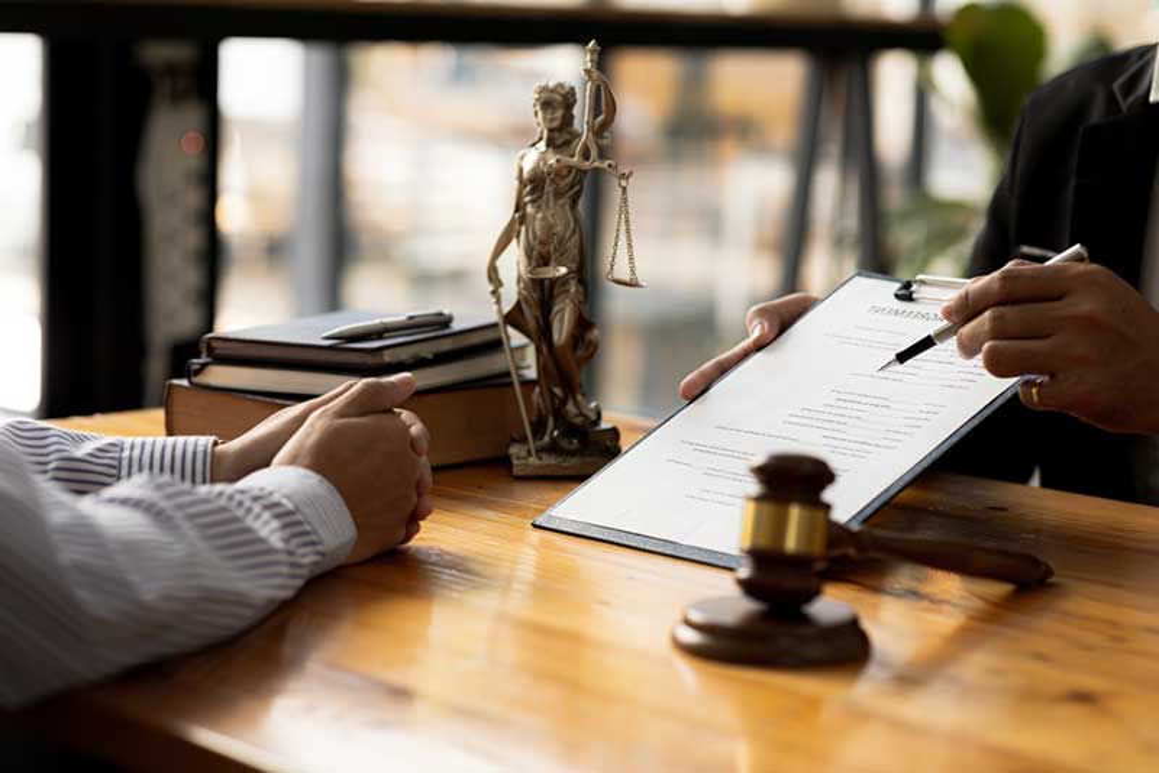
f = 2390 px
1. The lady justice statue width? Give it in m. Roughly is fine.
0.1 m
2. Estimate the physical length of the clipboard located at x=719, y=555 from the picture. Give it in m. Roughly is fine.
0.3 m
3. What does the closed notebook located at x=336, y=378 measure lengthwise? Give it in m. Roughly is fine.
0.2 m
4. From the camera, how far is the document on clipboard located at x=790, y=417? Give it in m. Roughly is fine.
1.4 m
